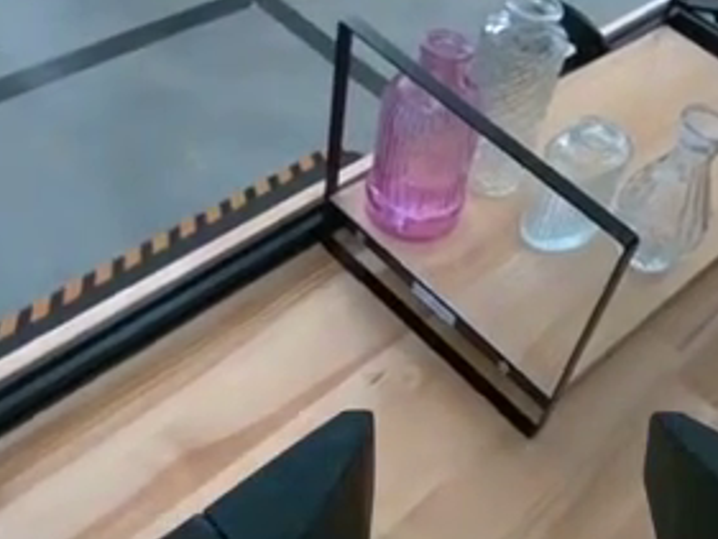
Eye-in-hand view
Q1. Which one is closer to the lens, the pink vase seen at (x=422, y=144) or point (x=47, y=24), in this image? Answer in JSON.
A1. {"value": "pink vase seen at (x=422, y=144)"}

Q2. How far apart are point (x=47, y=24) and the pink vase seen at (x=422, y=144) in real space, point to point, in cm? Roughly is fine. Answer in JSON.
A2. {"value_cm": 189}

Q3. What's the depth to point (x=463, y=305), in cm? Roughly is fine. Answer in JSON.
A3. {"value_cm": 51}

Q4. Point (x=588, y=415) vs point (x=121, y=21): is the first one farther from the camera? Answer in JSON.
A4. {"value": false}

